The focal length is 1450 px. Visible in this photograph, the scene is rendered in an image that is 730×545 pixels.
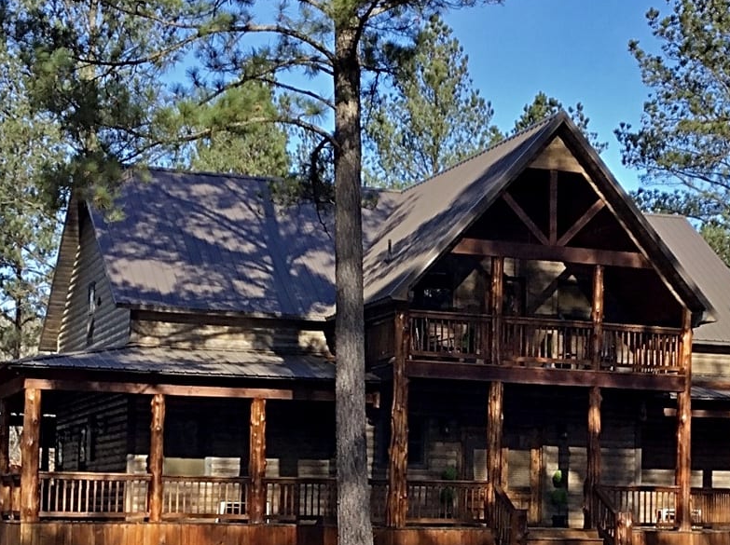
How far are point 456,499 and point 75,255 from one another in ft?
35.3

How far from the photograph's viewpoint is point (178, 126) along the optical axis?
1809 centimetres

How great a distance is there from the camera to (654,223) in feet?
112

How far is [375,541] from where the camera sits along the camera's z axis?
77.2 feet

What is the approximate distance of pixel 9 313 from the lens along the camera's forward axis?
138 ft

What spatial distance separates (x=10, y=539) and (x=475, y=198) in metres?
9.17

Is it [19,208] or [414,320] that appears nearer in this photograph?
[414,320]

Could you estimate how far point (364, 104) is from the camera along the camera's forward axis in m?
23.2

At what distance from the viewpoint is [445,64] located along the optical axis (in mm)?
45840

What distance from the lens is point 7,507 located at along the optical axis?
23.4m

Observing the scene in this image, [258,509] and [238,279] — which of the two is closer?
[258,509]

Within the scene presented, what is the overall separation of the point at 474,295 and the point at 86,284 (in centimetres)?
794

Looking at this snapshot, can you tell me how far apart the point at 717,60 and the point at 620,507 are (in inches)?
649

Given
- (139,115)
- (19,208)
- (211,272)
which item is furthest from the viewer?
(19,208)

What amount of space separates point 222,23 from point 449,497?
416 inches

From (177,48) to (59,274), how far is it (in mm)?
13925

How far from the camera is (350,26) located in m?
18.4

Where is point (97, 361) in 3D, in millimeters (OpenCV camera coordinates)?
(-4216, 1389, 23421)

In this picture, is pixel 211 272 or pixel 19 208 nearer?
pixel 211 272

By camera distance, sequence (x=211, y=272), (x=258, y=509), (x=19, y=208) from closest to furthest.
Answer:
(x=258, y=509) < (x=211, y=272) < (x=19, y=208)

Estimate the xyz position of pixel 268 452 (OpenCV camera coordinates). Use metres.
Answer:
(-1.71, 3.22, 26.50)

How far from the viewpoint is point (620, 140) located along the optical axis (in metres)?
41.6

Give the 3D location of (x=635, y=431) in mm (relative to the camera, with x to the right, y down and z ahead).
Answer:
(5462, 3225, 29260)
